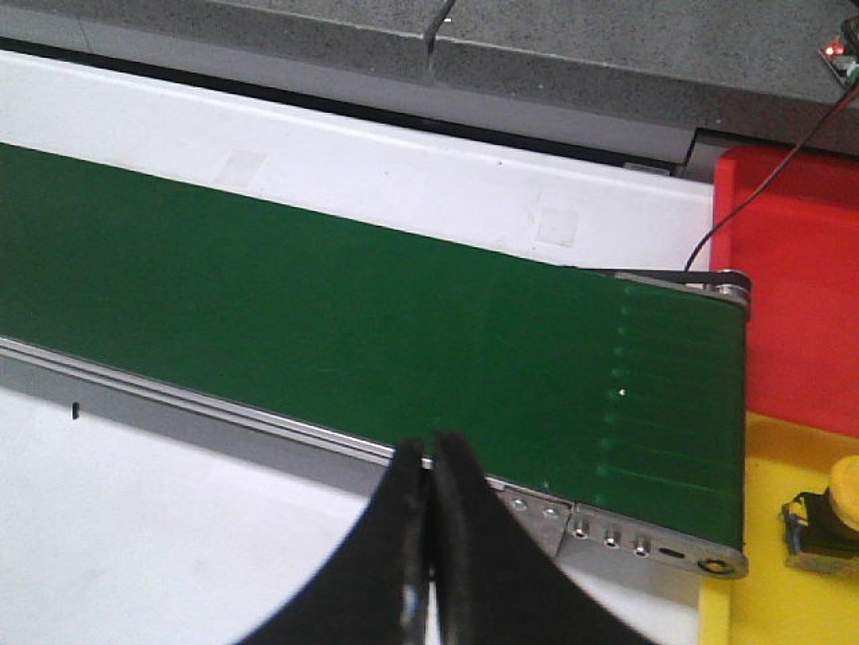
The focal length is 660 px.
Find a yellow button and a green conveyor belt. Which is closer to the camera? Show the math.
Yellow button: at (846, 470), depth ≈ 32.1 cm
Green conveyor belt: at (592, 389), depth ≈ 35.4 cm
Comparison: 32.1 < 35.4
Closer: yellow button
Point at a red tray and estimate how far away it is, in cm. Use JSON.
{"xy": [795, 238], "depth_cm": 52.0}
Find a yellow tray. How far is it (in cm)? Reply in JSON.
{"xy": [783, 605], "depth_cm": 35.3}
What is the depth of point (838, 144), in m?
0.494
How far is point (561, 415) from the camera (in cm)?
34.4
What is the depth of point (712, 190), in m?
0.559
